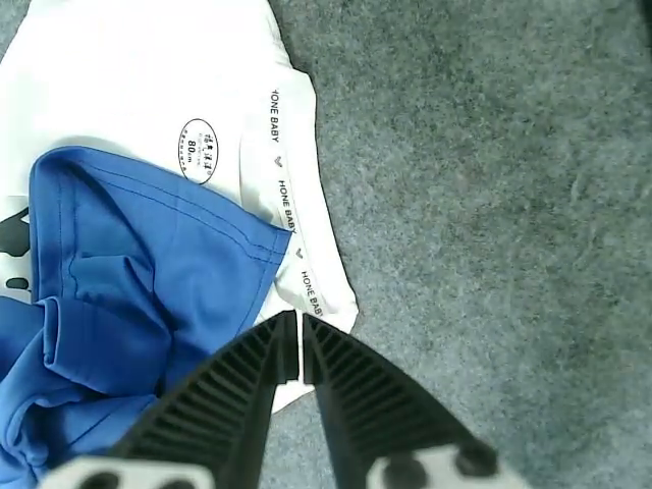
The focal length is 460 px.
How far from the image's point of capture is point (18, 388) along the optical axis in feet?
0.605

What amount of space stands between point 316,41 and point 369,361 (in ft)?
0.570

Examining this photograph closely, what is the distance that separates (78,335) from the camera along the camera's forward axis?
8.13 inches

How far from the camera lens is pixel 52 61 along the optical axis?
0.235 meters

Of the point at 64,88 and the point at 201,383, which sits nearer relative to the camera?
the point at 201,383

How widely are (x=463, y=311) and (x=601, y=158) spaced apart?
99 millimetres

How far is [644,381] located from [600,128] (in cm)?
13.3

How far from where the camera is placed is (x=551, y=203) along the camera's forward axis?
227 mm

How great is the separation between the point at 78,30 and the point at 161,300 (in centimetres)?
14.2

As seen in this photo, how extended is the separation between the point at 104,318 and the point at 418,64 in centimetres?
19.6

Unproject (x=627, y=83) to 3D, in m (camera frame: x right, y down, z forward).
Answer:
(0.140, -0.075, 0.213)

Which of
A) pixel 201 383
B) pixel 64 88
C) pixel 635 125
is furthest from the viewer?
pixel 64 88

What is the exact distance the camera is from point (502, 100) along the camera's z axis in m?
0.221

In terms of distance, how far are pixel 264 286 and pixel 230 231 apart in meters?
0.033

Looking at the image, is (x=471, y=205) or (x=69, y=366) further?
(x=471, y=205)

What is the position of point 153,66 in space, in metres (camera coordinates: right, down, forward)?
(-0.084, -0.088, 0.227)

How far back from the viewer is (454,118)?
225 millimetres

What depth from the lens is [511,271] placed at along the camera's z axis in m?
0.236

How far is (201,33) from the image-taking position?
0.217 m

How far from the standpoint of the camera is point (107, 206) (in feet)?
0.795

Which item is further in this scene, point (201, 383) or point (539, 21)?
point (539, 21)

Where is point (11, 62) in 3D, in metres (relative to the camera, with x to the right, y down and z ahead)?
(-0.165, -0.097, 0.242)

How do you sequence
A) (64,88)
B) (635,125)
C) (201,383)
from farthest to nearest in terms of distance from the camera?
1. (64,88)
2. (635,125)
3. (201,383)
